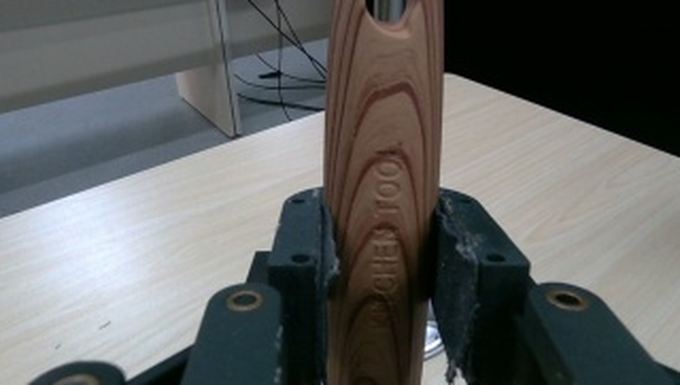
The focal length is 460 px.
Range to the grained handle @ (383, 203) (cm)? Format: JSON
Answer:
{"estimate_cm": 9.2}
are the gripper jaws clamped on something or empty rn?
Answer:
Clamped on something
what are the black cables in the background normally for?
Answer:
They normally carry power or data between devices.
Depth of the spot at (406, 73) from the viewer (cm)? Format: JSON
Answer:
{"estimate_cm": 8.5}
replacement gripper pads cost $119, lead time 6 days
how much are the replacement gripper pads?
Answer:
The replacement gripper pads cost $119.
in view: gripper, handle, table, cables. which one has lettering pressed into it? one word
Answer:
Handle
